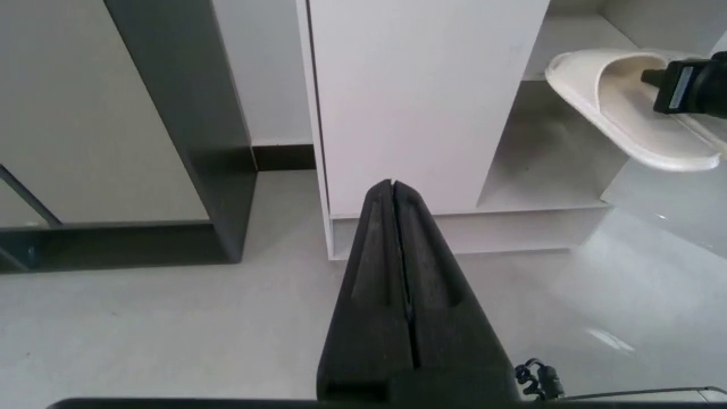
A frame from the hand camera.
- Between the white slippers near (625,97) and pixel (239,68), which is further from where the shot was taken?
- The more distant is pixel (239,68).
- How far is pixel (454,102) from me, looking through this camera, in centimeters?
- Roughly 46.3 centimeters.
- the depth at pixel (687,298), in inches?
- Roughly 26.5 inches.
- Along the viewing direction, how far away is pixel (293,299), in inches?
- Pixel (293,299) sits about 26.2 inches away.
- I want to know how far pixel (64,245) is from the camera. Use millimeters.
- 696 millimeters.
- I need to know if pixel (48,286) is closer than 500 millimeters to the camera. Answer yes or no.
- no
